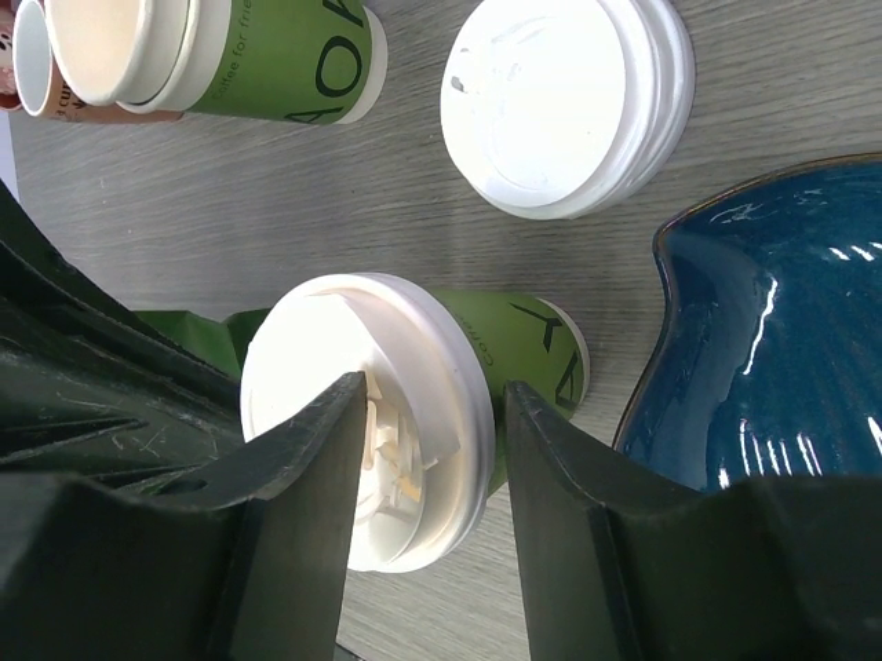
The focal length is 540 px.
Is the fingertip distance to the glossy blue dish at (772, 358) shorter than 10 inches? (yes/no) yes
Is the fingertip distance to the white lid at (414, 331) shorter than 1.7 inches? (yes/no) yes
